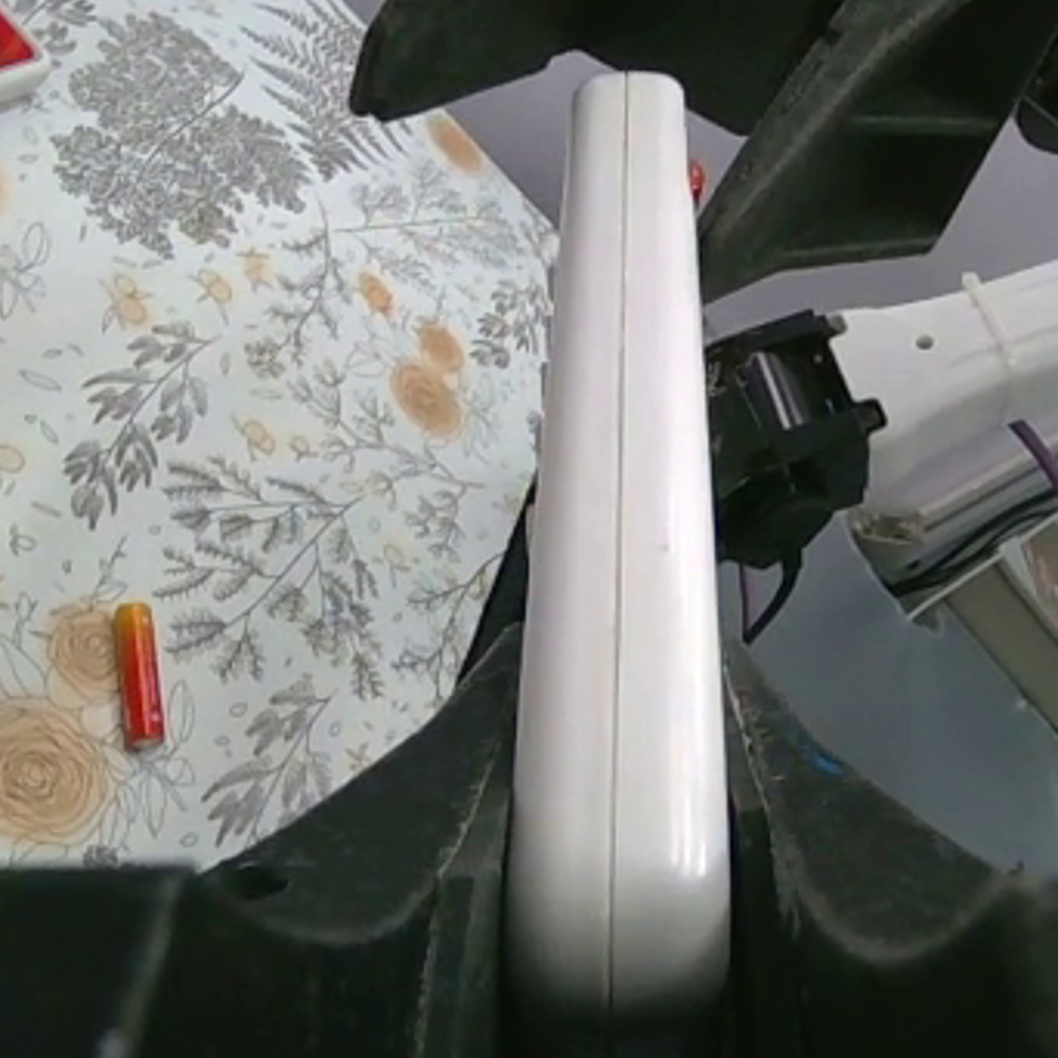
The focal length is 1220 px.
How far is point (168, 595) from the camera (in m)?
0.38
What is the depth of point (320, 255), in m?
0.53
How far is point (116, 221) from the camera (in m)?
0.44
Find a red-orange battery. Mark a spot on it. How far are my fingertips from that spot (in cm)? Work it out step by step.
Where the fingertips would meet: pixel (629, 656), depth ~ 14.9 cm
Red-orange battery: pixel (131, 620), depth ~ 35.3 cm
Forward = object depth - fingertip depth = 35.3 - 14.9 = 20.4 cm
Right of the fingertips ~ -14.8 cm
Down from the fingertips ~ 1.4 cm
Total distance = sqrt(forward**2 + right**2 + down**2) = sqrt(20.4**2 + (-14.8)**2 + 1.4**2) = 25.2 cm
